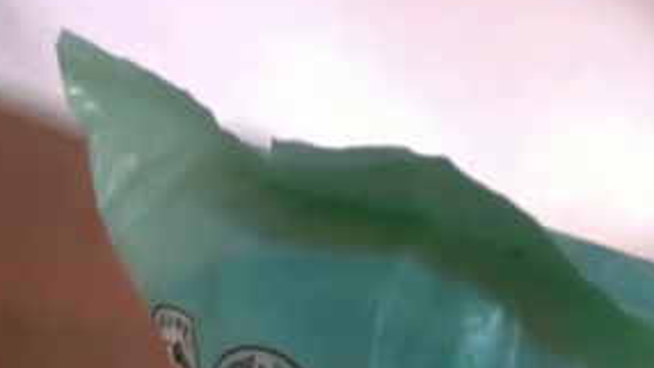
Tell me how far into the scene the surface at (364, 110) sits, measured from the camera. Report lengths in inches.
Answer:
roughly 22 inches
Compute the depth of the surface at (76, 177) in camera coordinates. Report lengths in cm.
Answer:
roughly 58 centimetres
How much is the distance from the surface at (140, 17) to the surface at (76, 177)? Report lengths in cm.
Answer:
roughly 15 centimetres
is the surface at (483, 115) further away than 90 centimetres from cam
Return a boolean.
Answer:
false
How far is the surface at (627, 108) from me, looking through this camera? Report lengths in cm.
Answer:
roughly 53 centimetres
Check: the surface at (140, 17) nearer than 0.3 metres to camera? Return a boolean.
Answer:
false
